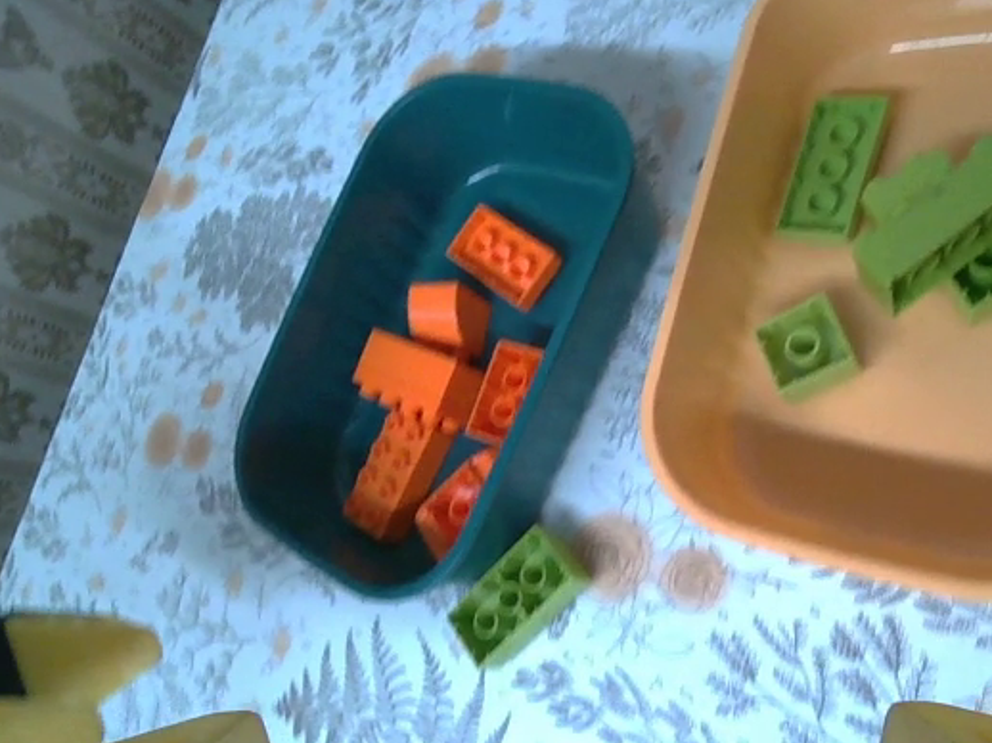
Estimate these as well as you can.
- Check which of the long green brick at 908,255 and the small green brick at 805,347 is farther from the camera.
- The small green brick.
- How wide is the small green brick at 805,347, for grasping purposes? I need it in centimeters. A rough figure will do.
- 3 cm.
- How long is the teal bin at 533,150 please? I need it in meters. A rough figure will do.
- 0.24 m.
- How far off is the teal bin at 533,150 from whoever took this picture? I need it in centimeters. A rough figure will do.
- 40 cm.
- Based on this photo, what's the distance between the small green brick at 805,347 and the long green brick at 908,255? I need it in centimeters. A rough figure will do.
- 6 cm.
